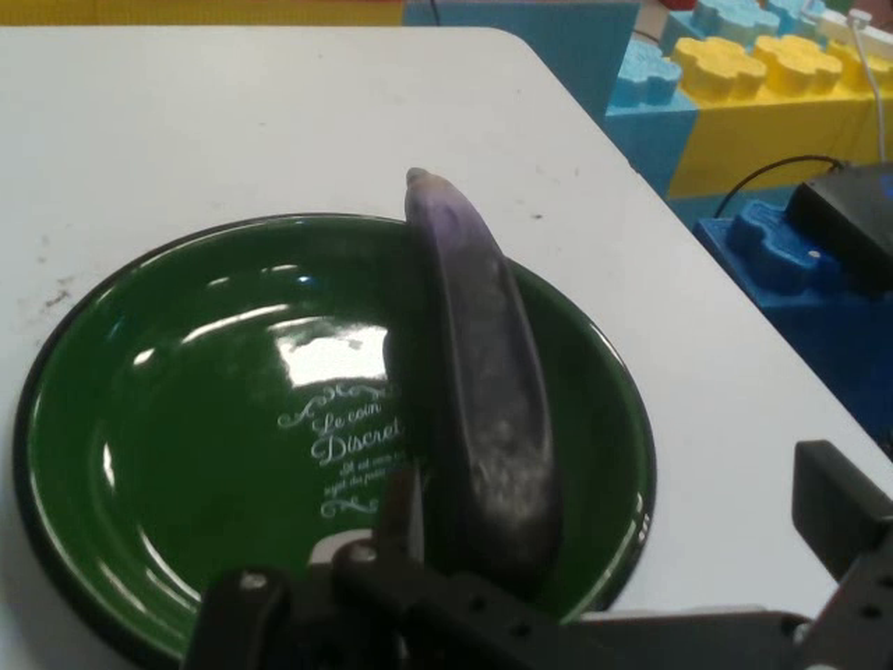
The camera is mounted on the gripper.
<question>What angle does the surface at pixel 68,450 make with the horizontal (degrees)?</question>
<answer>54 degrees</answer>
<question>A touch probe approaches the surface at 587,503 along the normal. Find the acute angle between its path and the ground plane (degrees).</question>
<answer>41 degrees</answer>
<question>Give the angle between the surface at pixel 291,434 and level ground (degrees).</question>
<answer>1 degree</answer>
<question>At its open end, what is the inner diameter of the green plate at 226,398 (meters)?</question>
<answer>0.210 m</answer>
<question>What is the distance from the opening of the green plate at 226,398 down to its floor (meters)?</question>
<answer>0.030 m</answer>
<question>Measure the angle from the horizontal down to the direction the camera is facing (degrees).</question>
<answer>43 degrees</answer>
